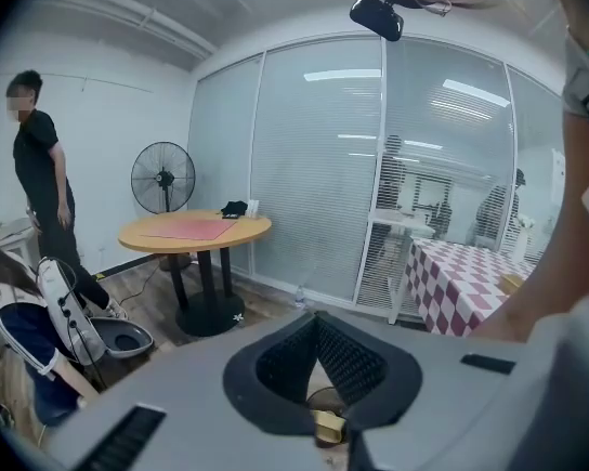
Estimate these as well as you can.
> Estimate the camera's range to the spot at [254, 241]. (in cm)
~159.6 centimetres.
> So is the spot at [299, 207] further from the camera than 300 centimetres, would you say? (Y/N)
N.
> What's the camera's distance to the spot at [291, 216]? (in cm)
~135.2 centimetres.
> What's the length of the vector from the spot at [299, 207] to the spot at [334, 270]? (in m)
~0.592 metres.
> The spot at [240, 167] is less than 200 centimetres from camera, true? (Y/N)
Y.
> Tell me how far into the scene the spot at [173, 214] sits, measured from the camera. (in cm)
~114.8 centimetres.
